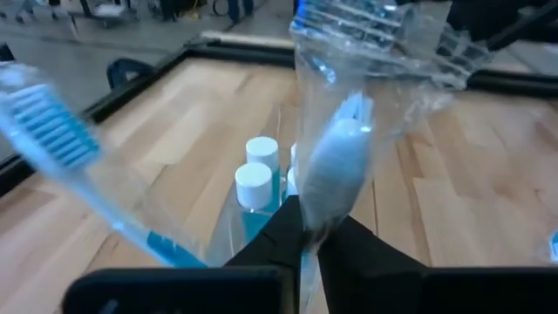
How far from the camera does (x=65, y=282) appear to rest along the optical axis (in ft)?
0.69

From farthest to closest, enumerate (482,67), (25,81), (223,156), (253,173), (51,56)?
(51,56) > (482,67) > (223,156) > (253,173) > (25,81)

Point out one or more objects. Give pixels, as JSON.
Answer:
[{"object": "clear wrapper", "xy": [343, 149]}]

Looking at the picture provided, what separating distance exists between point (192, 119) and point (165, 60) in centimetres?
20.1

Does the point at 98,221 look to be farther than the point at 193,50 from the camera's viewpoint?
No

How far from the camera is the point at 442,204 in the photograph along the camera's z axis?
0.29 meters

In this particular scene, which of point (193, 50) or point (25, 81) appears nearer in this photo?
point (25, 81)

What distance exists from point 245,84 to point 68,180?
42.6 centimetres

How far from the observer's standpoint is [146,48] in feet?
9.86

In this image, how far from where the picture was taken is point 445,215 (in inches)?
10.89

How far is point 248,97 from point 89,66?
2.84 meters

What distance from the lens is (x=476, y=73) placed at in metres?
0.53

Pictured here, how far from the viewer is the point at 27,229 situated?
0.24m

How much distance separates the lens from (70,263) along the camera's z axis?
22.0 centimetres

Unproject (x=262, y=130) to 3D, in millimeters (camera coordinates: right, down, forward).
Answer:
(-25, -39, 382)

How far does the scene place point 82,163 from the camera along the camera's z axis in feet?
0.30

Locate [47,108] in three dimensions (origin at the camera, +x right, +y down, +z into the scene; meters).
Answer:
(-0.070, -0.015, 0.084)

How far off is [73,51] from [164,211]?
350.5cm
